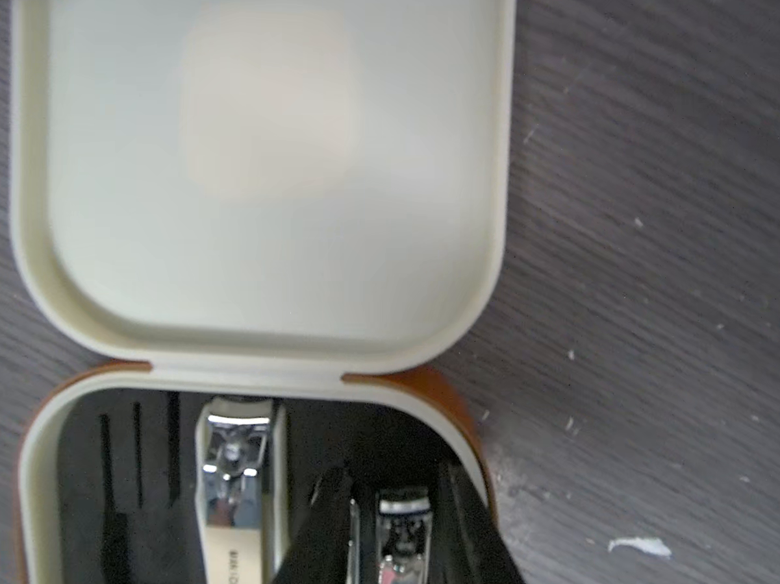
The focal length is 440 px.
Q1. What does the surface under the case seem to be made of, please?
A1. Wood or wood-look laminate.

Q2. Tell me the sideways distance I'd have to cover to line up with the small clipper at (401, 553). Use millimeters. Just the number. Positive means right.
A2. -2

Q3. Which way is the larger clipper at (234, 485), left or right of the gripper jaws?
A3. left

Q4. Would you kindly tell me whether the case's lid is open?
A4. Yes, it is open.

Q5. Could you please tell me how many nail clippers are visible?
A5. There are two nail clippers visible.

